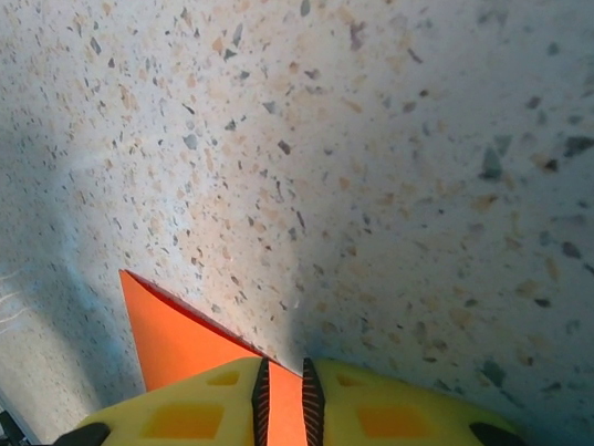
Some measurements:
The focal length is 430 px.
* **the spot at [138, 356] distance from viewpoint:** 0.159 metres
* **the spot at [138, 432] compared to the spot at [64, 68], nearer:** the spot at [138, 432]
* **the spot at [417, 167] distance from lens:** 0.062 metres
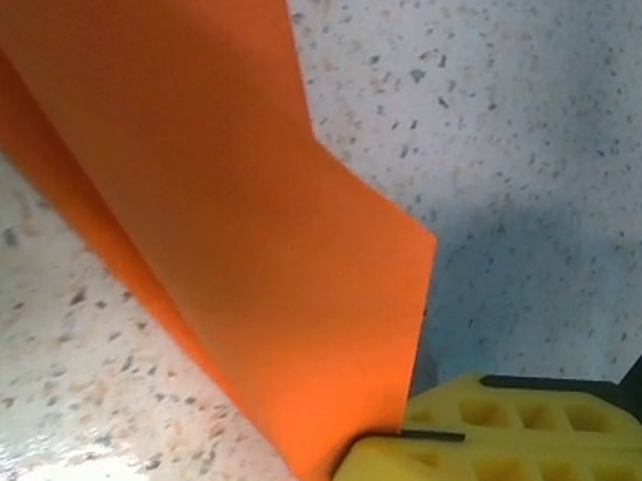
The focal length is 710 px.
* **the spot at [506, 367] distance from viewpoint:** 0.220 metres
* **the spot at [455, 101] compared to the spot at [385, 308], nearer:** the spot at [385, 308]
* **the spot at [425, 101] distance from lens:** 0.175 metres
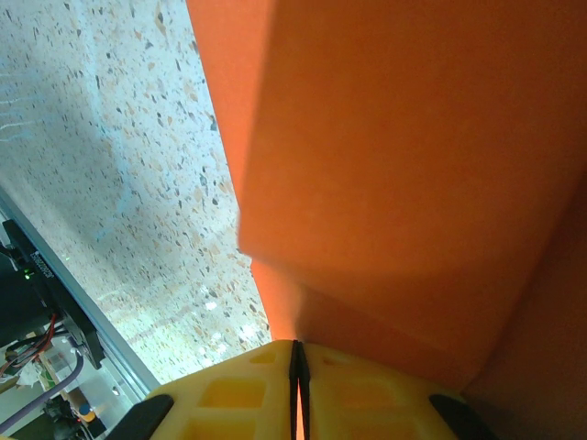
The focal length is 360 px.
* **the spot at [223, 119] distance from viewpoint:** 0.078 metres
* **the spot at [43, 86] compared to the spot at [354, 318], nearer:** the spot at [354, 318]
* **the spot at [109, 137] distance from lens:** 0.124 metres
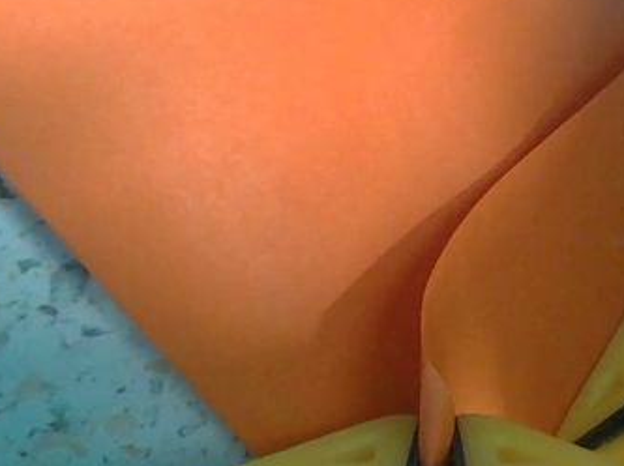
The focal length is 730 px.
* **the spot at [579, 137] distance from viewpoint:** 0.098 metres
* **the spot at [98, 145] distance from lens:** 0.078 metres
